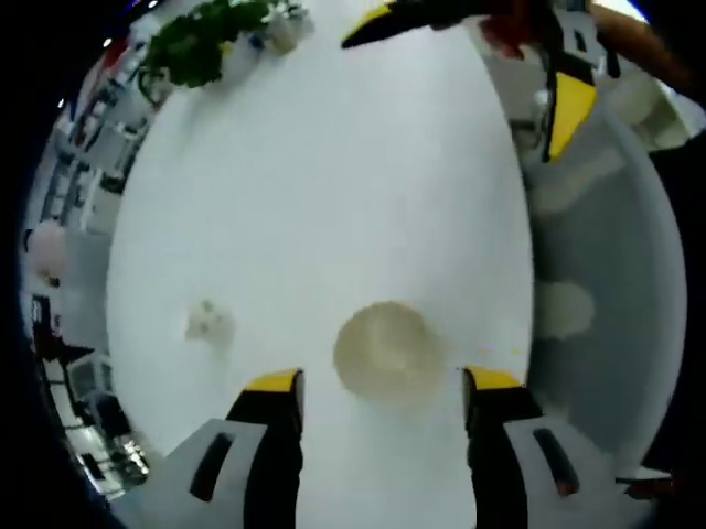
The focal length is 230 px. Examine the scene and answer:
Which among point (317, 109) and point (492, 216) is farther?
point (317, 109)

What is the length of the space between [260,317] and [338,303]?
4.28 inches

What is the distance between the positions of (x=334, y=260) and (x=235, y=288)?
6.03 inches

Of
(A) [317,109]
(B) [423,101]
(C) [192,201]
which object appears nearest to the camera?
(B) [423,101]

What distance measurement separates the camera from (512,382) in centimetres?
7.9

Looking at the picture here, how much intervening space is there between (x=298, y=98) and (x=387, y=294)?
360 mm

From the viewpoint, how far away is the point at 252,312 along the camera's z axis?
273mm

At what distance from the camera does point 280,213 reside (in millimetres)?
282

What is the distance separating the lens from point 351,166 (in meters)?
0.27

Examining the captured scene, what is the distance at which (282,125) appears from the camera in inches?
11.96

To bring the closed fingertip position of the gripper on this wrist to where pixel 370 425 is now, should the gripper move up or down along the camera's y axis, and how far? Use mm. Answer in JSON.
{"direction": "down", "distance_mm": 131}

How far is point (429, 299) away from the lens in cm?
24.2

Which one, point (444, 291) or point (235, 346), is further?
point (235, 346)

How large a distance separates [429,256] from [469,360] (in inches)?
4.81

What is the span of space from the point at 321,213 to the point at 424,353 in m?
0.20

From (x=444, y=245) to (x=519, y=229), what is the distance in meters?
0.10

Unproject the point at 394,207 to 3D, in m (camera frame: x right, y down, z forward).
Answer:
(0.019, -0.072, 0.259)

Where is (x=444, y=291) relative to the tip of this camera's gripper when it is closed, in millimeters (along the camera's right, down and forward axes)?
(73, -29, 116)

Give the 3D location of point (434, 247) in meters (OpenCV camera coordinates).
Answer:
(0.061, -0.026, 0.247)

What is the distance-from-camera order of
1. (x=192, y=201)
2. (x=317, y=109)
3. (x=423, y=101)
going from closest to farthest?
1. (x=423, y=101)
2. (x=317, y=109)
3. (x=192, y=201)

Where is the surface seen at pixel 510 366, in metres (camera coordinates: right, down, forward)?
(0.149, 0.106, 0.218)

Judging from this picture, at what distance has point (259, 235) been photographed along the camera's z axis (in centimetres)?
28.4

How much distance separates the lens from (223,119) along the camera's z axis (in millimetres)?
341

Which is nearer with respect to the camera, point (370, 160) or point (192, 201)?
point (370, 160)

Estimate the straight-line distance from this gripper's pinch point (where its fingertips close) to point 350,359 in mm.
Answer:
27

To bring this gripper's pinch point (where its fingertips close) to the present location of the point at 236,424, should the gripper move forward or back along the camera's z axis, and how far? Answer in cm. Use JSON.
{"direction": "back", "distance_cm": 6.7}

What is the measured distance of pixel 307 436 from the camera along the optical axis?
241 mm
